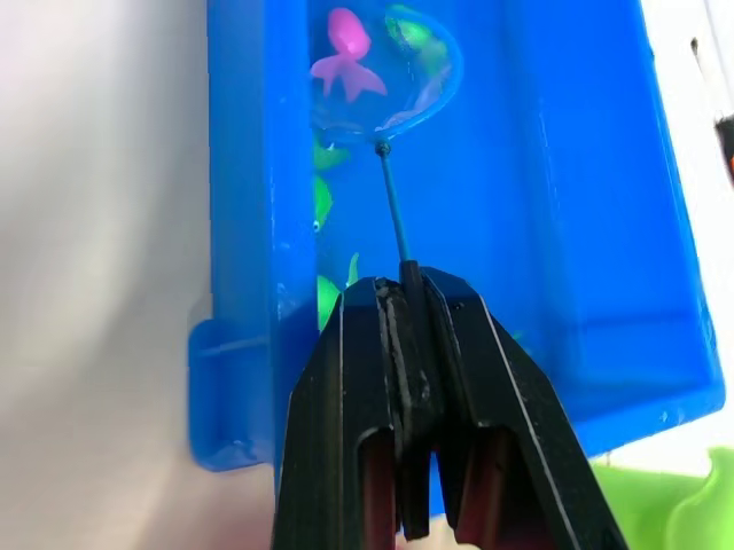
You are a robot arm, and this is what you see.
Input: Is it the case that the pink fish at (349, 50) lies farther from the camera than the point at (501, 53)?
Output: no
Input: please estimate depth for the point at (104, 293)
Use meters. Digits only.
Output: 0.136
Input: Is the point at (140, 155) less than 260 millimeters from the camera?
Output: yes
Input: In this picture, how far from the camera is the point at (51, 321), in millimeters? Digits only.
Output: 127
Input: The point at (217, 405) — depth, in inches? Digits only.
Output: 5.6
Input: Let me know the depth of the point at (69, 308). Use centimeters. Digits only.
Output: 13.0
